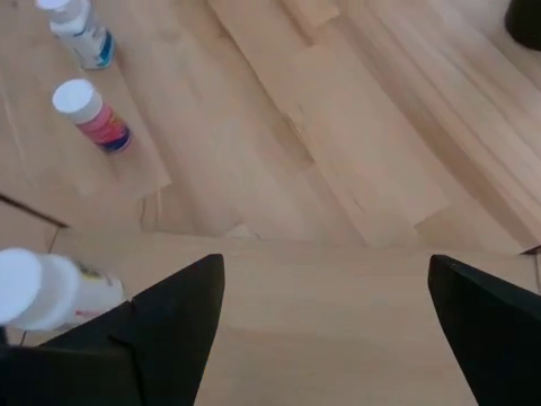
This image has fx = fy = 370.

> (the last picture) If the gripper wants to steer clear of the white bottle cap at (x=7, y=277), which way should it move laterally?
right
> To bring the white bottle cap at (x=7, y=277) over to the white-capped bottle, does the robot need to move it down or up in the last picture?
up
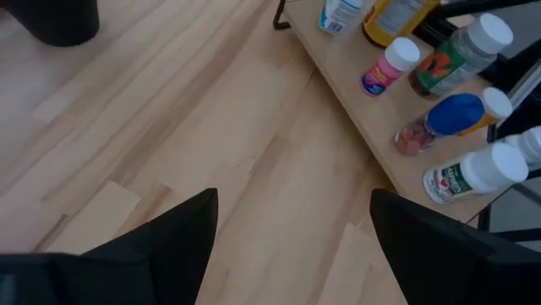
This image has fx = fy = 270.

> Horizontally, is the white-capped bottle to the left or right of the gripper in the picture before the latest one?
left
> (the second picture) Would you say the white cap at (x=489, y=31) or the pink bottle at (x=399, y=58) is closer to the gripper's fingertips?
the pink bottle
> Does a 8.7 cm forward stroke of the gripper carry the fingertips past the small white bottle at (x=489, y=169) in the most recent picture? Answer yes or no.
no
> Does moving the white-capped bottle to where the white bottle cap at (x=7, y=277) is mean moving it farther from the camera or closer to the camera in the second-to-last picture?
closer
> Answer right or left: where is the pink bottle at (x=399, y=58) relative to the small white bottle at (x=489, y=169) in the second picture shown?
left
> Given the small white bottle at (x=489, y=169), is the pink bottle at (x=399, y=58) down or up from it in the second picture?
up
